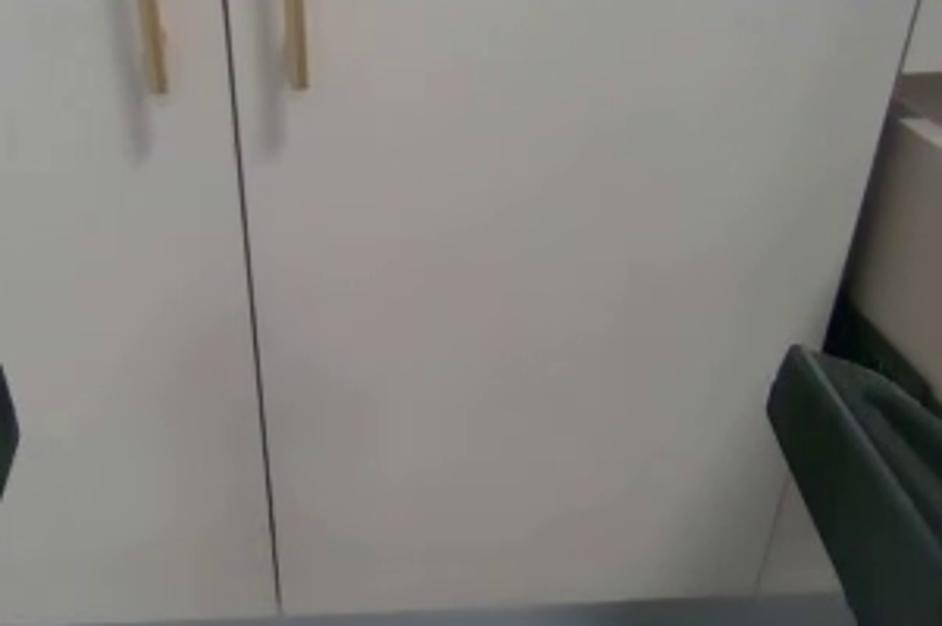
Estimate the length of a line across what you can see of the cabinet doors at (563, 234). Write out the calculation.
Actual size ≈ 39.6 cm
Edge pixels: (251, 234), (843, 234)
Size in pixels = 843 - 251 = 592 px
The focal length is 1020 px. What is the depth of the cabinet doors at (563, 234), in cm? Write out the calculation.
Depth = focal length × actual size / size in pixels = 1020 × 39.6 / 592 = 68.2 cm
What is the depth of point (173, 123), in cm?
62.0
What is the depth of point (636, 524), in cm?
82.6
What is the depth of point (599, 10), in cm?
58.7
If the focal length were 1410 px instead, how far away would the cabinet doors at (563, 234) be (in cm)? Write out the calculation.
Depth = focal length × actual size / size in pixels = 1410 × 39.6 / 592 = 94.3 cm
